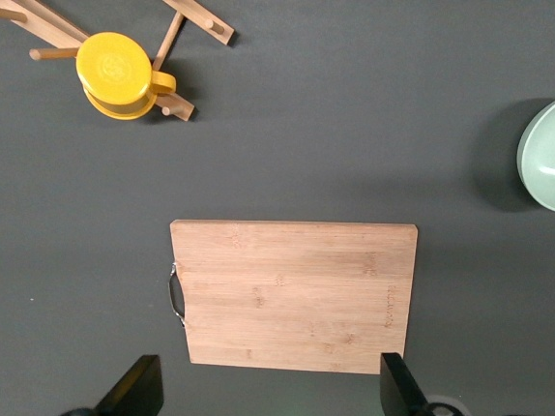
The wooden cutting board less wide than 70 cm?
Yes
